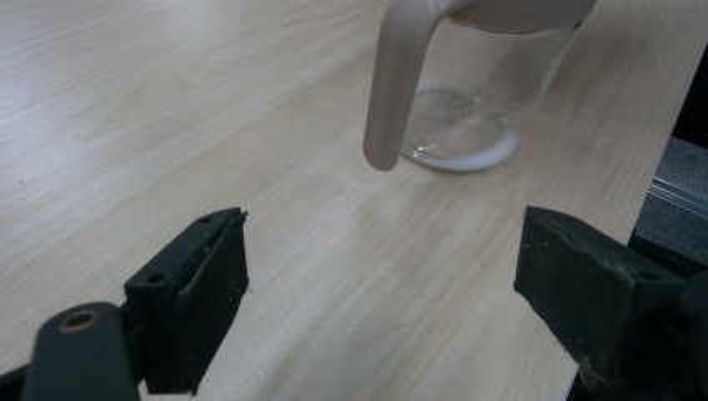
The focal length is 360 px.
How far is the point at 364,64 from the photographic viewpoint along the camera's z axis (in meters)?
0.26

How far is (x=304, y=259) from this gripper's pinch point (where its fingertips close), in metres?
0.06

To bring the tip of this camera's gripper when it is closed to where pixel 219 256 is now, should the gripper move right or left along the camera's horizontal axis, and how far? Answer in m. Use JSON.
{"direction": "left", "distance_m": 0.039}

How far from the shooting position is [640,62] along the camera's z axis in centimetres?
28.2

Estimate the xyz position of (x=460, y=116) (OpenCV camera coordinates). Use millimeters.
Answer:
(49, -39, 167)

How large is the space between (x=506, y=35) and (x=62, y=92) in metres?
0.24

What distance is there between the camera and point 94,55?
240mm

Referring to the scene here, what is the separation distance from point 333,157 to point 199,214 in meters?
0.07

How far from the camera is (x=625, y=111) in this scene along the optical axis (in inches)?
9.45

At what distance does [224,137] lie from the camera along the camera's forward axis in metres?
0.20

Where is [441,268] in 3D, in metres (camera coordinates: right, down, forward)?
(0.038, 0.029, 0.157)

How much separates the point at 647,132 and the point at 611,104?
0.03 m

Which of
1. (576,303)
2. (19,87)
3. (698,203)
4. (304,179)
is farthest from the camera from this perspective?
(698,203)

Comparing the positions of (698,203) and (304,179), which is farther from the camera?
(698,203)

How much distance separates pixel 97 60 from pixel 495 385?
0.29 m

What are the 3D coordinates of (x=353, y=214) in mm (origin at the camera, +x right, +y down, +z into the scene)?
(-1, 7, 172)

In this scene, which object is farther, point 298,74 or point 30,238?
point 298,74

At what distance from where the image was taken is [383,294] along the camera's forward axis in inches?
5.81

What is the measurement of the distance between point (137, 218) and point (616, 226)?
0.23 meters

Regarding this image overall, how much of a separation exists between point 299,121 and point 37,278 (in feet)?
0.46

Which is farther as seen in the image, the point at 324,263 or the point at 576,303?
the point at 324,263

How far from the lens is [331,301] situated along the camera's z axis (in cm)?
14.4

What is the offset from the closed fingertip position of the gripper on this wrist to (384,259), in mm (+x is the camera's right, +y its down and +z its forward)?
(4, 18, 44)

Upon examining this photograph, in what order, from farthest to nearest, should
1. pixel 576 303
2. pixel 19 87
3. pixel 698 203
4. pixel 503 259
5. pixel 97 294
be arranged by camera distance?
pixel 698 203
pixel 19 87
pixel 503 259
pixel 97 294
pixel 576 303

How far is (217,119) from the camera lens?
208 mm

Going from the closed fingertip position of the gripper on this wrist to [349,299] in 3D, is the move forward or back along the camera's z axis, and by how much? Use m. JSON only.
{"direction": "forward", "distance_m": 0.032}

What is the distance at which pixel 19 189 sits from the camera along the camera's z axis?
0.17 metres
